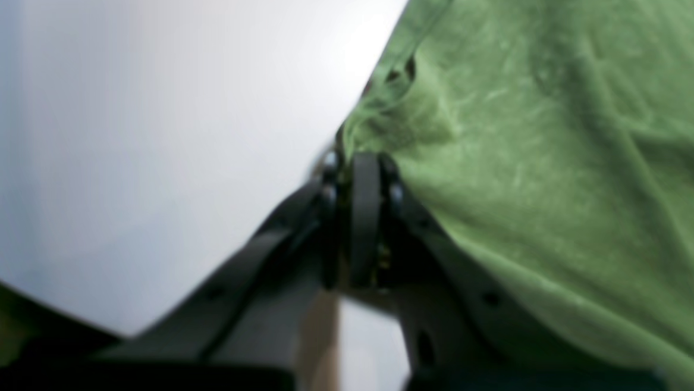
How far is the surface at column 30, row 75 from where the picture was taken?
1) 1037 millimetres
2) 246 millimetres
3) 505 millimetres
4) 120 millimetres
4
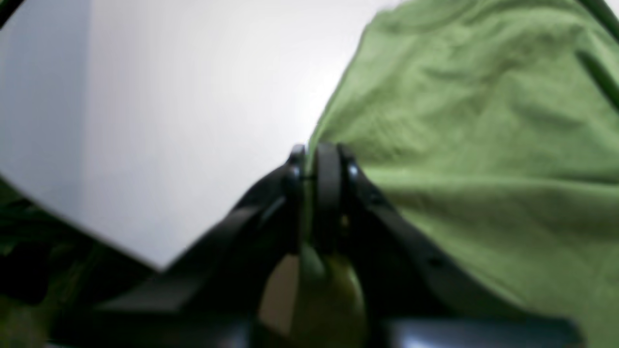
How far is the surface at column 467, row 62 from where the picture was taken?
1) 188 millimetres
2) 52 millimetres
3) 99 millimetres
1
